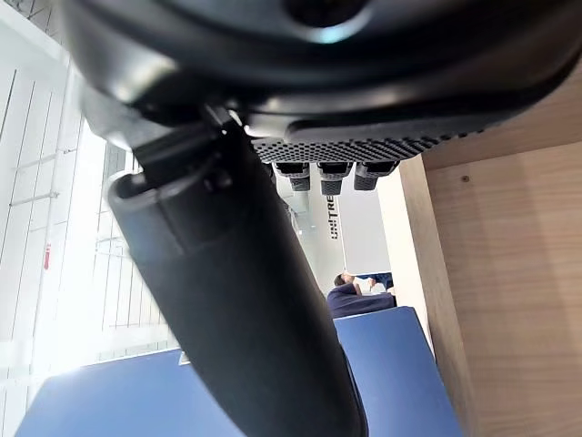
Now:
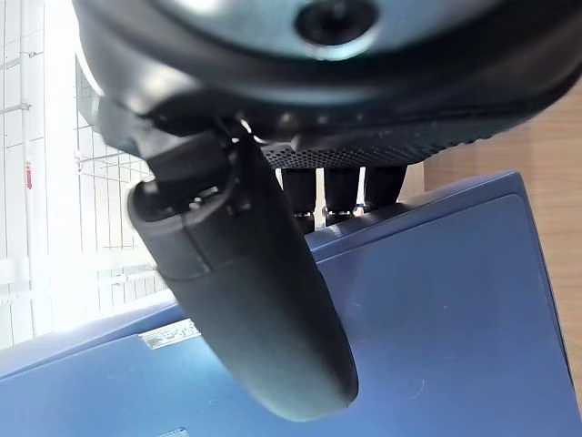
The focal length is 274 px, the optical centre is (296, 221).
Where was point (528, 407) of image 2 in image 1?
out of view
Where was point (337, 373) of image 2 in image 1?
on the gripper
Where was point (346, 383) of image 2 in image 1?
on the gripper
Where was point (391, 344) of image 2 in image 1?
out of view
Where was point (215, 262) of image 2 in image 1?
on the gripper
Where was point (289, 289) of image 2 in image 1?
on the gripper
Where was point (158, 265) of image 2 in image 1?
on the gripper
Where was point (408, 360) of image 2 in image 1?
out of view
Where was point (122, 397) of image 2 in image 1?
out of view
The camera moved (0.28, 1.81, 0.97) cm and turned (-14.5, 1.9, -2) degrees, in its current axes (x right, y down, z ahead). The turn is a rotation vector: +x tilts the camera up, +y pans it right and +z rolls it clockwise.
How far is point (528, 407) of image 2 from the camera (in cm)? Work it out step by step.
Same point in image 1: out of view, so can't triangulate
Depth by eye ≈ 13.2 cm
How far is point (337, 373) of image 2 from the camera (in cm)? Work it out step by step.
Same point in image 1: it moves with the camera, so can't triangulate
Depth by eye ≈ 8.4 cm
